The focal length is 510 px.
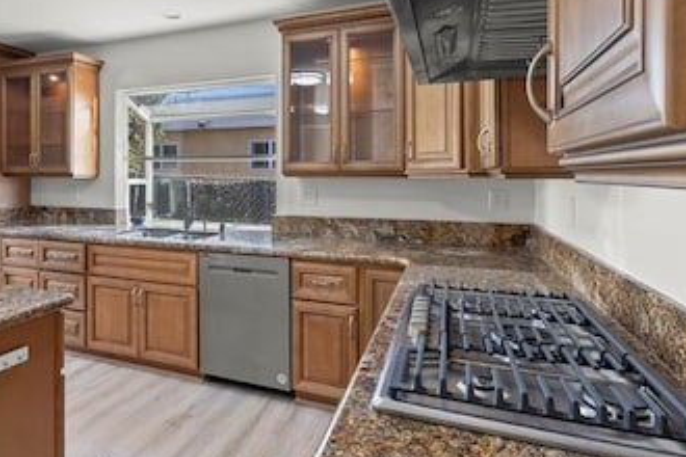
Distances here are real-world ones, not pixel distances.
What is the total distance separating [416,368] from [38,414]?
1.23m

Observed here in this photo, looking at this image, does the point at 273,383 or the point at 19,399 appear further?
the point at 273,383

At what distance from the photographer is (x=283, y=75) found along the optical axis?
3097 mm

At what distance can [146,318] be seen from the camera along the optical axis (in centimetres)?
312

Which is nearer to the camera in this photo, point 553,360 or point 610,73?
point 610,73

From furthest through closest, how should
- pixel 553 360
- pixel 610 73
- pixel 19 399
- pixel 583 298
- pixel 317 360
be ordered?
pixel 317 360 > pixel 583 298 > pixel 19 399 > pixel 553 360 > pixel 610 73

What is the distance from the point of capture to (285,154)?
10.5 ft

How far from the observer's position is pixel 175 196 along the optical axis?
384 centimetres

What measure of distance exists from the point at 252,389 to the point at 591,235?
1987 millimetres

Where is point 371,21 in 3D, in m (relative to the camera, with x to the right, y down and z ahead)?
(0.13, -1.19, 2.90)

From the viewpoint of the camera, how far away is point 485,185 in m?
3.19

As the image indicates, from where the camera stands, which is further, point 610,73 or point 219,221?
point 219,221

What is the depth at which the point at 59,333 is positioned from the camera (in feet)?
5.29

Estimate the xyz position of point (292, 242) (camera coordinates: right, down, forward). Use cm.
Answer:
(-36, 7, 320)

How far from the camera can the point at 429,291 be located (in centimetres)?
185

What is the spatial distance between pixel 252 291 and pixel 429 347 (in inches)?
71.7

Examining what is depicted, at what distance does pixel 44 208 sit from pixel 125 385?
6.65 ft

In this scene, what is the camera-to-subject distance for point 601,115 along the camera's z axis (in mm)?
565

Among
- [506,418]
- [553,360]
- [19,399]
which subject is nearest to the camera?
[506,418]

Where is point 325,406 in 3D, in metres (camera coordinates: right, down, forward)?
(-0.14, 0.94, 2.91)

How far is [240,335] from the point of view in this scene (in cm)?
297

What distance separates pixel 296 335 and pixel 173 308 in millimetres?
803

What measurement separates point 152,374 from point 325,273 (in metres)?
1.33
